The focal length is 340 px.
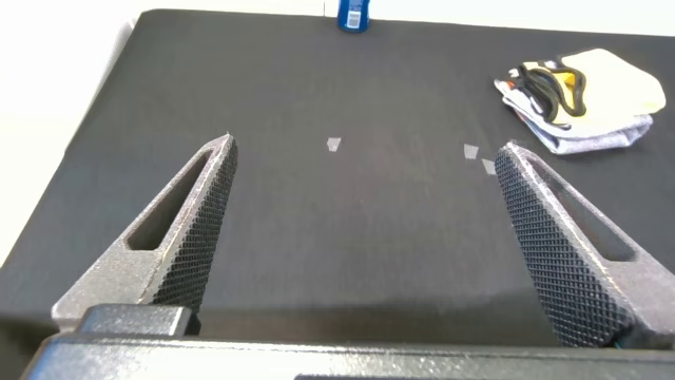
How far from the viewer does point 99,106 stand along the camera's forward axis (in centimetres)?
52.5

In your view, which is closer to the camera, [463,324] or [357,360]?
[357,360]

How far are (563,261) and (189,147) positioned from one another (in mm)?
481

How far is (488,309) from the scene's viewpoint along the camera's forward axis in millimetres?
372

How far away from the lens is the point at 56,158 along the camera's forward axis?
1.491 feet

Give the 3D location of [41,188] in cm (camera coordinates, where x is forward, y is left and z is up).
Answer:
(42.9, 36.8, 0.0)

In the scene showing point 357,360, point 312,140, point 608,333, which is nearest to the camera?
point 357,360

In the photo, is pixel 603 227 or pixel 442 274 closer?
pixel 603 227

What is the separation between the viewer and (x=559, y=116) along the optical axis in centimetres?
49.5

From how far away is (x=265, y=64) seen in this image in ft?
2.089

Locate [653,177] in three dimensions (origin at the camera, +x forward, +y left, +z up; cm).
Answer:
(52.8, -50.5, 1.7)

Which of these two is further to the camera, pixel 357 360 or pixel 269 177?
pixel 269 177

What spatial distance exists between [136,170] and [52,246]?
12.7 centimetres

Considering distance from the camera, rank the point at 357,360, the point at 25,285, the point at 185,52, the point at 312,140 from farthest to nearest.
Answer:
1. the point at 185,52
2. the point at 312,140
3. the point at 25,285
4. the point at 357,360

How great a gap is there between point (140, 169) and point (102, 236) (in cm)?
10.5

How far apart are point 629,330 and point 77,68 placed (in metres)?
0.666

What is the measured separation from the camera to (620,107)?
0.491 metres

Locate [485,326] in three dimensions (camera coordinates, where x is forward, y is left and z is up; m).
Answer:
(0.360, -0.164, -0.147)

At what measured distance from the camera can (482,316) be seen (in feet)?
1.204

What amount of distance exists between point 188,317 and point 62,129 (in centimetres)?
54.4

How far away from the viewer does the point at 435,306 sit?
0.369m

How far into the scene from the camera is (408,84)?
0.632 meters

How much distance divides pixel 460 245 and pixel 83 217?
0.452 meters
